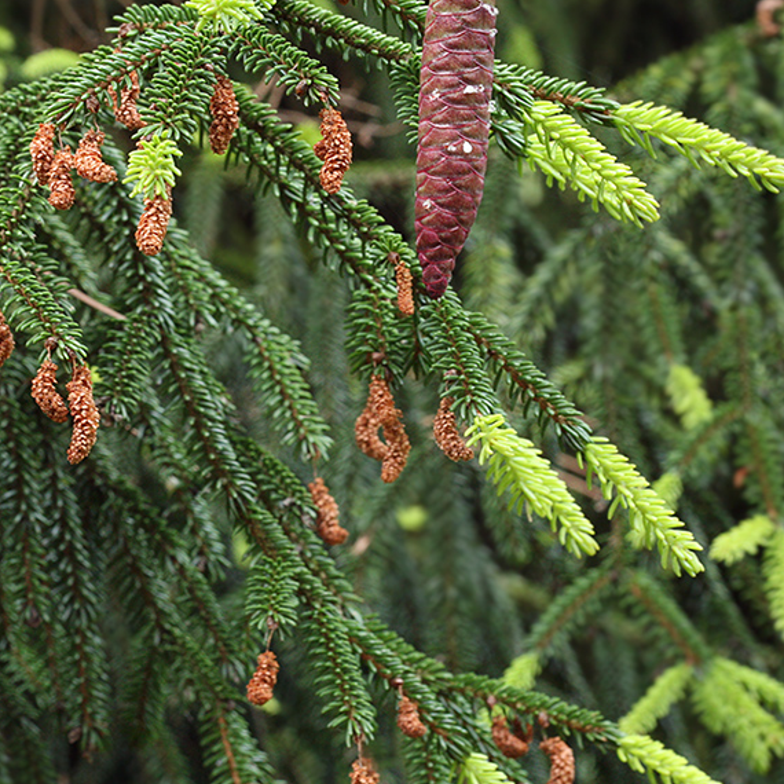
The overall length of the brown pollen cone near (383, 431) works out to 26 mm.
In this image, the depth of the bright green new growth near (702, 145) is roughly 322 mm.
